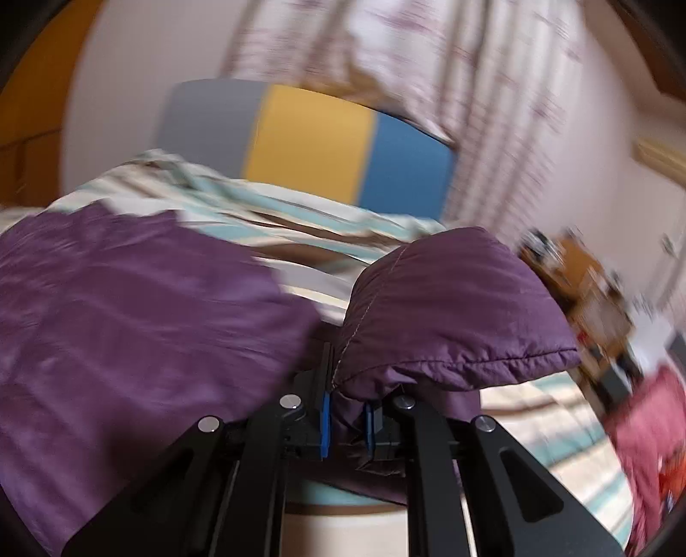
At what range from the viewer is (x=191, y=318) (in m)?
0.198

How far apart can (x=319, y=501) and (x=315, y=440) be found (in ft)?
0.416

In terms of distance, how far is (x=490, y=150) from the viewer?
0.937m

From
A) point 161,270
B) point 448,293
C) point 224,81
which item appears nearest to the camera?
point 448,293

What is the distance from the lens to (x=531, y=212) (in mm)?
1175

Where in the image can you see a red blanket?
[643,450]

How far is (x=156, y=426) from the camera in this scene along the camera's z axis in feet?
0.378

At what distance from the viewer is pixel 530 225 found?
1.226m

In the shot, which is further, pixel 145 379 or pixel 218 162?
pixel 218 162

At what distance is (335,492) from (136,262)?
286 mm

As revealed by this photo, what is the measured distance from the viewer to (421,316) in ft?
0.307

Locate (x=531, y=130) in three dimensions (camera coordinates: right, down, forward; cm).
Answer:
(93.0, -77.7, 88.9)

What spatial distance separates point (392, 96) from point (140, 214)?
0.910 meters

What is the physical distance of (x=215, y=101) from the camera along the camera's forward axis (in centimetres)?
65.5

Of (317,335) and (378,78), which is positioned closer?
(317,335)

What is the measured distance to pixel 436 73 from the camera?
2.644 ft

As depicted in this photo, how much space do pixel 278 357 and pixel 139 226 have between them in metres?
0.265

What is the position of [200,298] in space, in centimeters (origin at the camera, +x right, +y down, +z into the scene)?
(-13.2, 1.1, 21.8)

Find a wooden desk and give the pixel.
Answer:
[588,291]
